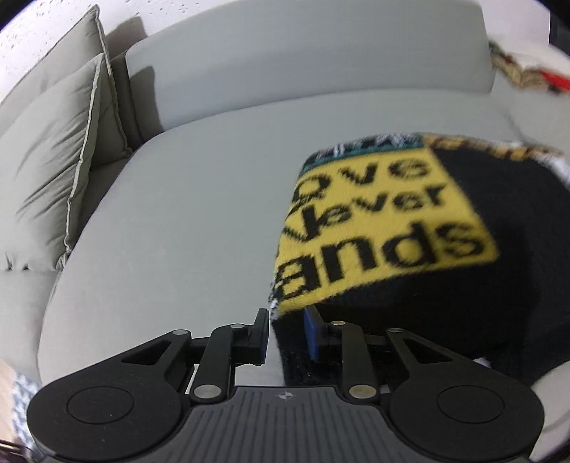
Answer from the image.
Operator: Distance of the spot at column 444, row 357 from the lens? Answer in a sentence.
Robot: It's roughly 7.0 centimetres from the lens.
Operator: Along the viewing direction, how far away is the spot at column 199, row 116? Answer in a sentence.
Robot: The depth is 54.1 centimetres.
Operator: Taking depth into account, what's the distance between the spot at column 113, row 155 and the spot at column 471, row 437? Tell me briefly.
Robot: Estimated: 72.8 centimetres.
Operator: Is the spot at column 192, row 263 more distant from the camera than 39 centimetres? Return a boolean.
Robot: false
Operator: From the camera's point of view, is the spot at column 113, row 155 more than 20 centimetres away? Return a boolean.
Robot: true
